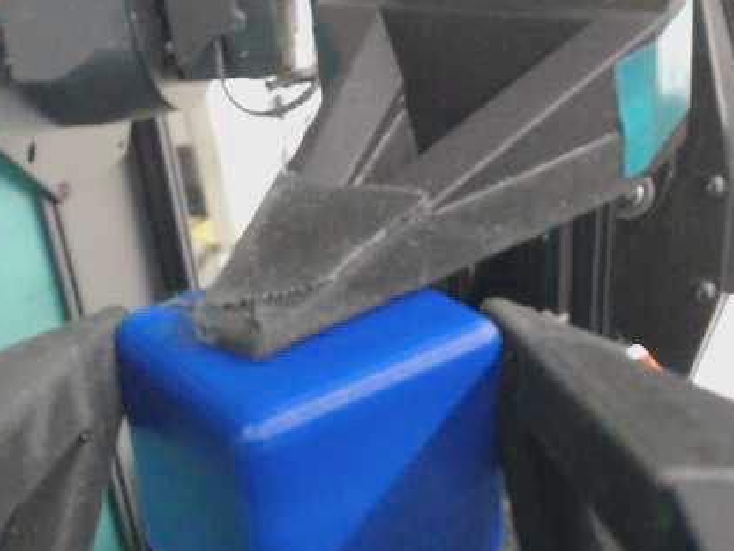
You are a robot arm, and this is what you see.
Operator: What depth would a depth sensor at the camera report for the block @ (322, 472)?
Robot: 13.9 cm.
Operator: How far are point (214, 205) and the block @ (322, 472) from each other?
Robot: 81.4 cm.
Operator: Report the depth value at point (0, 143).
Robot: 55.2 cm.
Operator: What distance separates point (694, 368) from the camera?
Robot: 23.8 cm.
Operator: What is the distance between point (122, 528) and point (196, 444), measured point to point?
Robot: 59.5 cm.
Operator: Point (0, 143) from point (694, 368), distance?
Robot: 40.7 cm.
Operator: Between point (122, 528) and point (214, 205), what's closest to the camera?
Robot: Point (122, 528).
